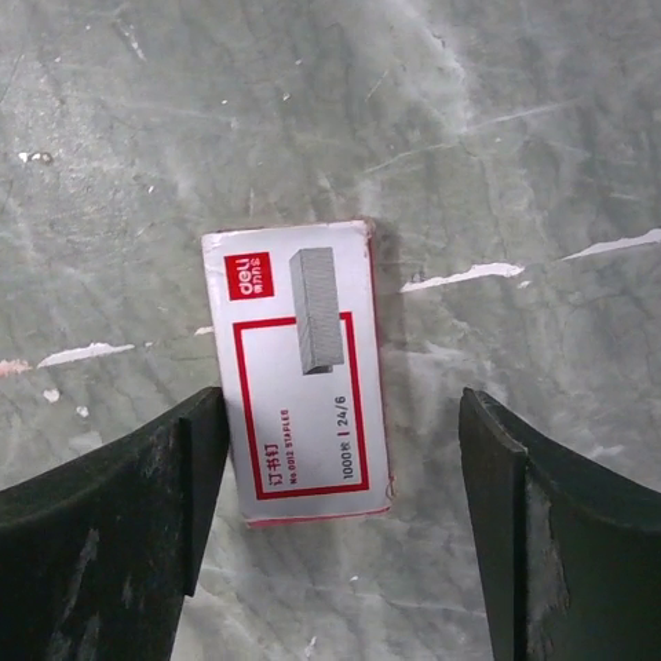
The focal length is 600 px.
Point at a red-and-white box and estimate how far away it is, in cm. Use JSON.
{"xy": [288, 274], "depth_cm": 13.5}
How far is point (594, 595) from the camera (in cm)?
6.2
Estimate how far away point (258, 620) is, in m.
0.166
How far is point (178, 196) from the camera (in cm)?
14.4
